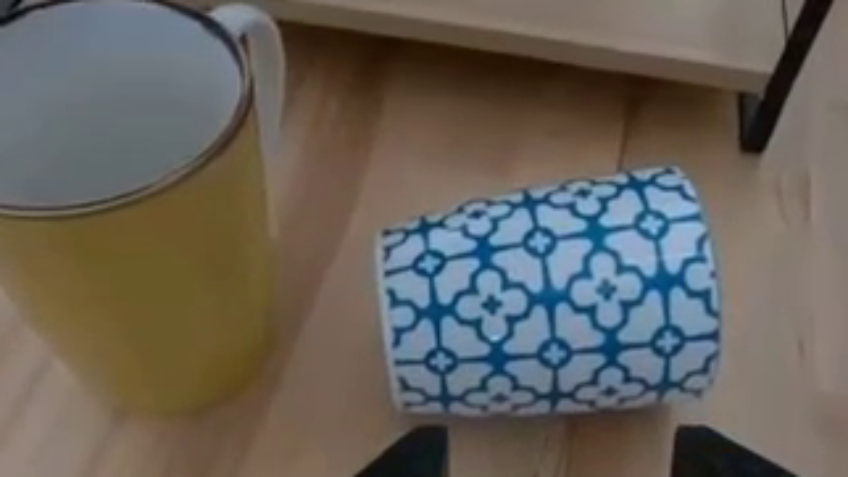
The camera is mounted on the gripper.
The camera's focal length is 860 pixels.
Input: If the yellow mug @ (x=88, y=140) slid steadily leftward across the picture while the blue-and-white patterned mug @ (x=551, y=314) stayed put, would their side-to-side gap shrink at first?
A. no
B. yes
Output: A
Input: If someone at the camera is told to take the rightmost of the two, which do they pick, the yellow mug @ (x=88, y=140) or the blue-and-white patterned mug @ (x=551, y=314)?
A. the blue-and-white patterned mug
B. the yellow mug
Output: A
